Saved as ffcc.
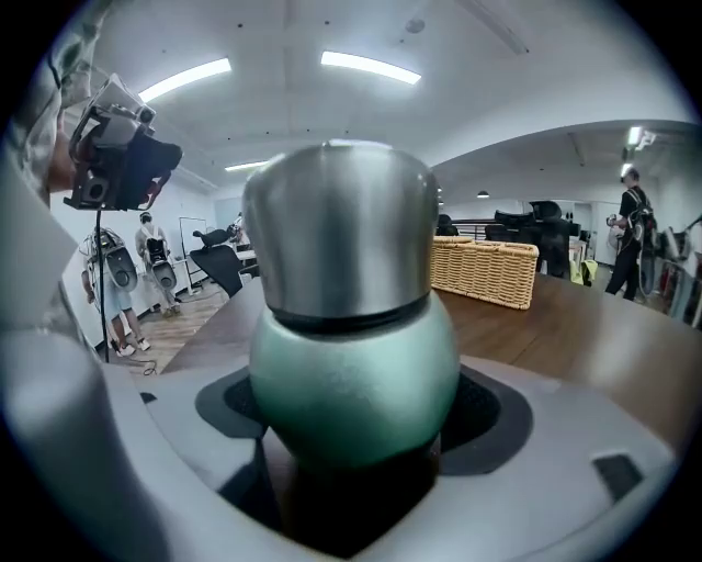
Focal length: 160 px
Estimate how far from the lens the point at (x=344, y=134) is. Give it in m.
4.12

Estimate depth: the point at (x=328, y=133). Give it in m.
4.00

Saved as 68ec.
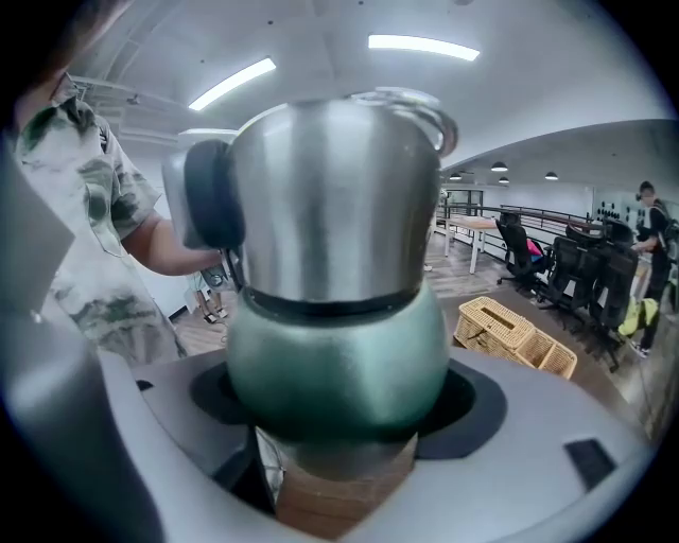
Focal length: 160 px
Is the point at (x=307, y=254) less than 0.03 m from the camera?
No

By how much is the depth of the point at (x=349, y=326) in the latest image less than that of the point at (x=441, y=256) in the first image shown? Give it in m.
0.22

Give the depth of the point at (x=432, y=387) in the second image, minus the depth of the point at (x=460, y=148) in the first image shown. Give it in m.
-2.27

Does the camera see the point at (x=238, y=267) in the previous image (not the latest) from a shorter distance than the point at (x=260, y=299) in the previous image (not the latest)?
No

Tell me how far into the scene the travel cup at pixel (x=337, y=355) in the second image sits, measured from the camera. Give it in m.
0.07

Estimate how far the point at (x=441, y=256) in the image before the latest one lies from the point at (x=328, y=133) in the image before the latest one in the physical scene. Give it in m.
5.68

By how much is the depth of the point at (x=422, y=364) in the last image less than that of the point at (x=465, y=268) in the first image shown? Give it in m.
0.18

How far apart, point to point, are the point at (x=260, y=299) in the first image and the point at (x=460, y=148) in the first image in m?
3.91

